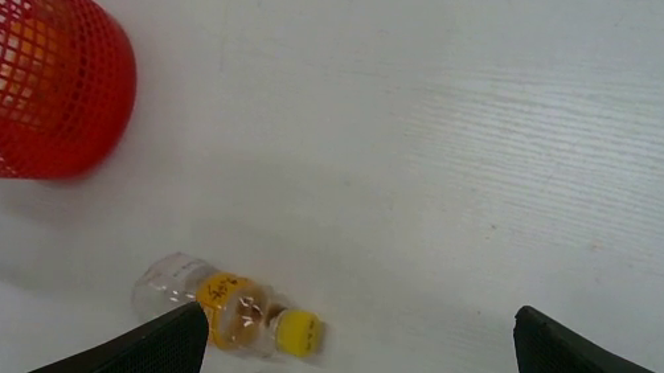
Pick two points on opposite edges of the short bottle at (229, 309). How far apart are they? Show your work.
Physical size ≈ 5.3 cm
Edges: (216, 345), (241, 277)
Size in the image = √((241 - 216)² + (345 - 277)²) = 72 px
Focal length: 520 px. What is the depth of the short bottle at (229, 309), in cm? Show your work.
Distance from the camera = focal length · physical size / size in the image = 520 · 5.3 / 72 = 38.3 cm
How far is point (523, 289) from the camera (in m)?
0.35
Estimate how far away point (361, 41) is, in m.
0.40
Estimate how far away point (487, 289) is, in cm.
35.6
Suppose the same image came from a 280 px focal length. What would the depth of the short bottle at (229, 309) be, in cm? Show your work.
Distance from the camera = focal length · physical size / size in the image = 280 · 5.3 / 72 = 20.6 cm
